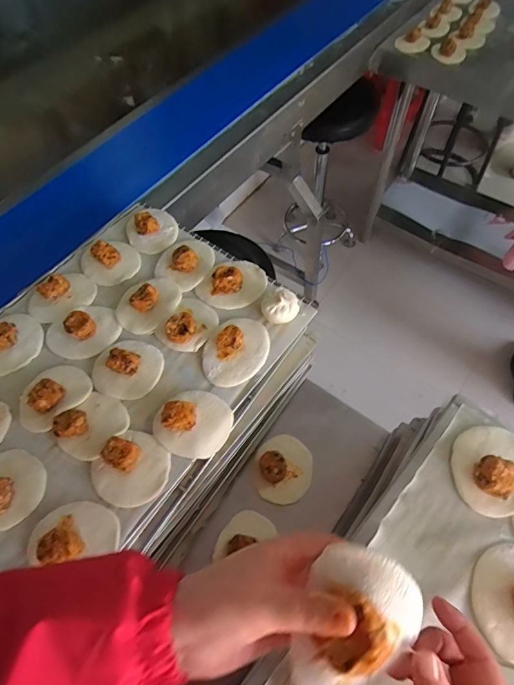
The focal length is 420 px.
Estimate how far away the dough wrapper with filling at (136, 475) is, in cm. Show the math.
Opposite edges: (90, 469), (170, 469)
True size ≈ 9.7 cm
Size in the image = 170 - 90 = 80 px
Distance = focal length * true size / size in the image = 420 * 9.7 / 80 = 50.9 cm
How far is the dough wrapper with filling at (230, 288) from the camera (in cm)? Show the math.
Opposite edges: (195, 288), (266, 288)
True size ≈ 11.0 cm
Size in the image = 266 - 195 = 71 px
Distance = focal length * true size / size in the image = 420 * 11.0 / 71 = 65.1 cm
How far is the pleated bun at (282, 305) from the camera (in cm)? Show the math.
Opposite edges: (260, 305), (300, 305)
True size ≈ 5.9 cm
Size in the image = 300 - 260 = 40 px
Distance = focal length * true size / size in the image = 420 * 5.9 / 40 = 62.0 cm
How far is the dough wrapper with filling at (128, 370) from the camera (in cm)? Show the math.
Opposite edges: (91, 371), (163, 371)
True size ≈ 9.8 cm
Size in the image = 163 - 91 = 72 px
Distance = focal length * true size / size in the image = 420 * 9.8 / 72 = 57.2 cm
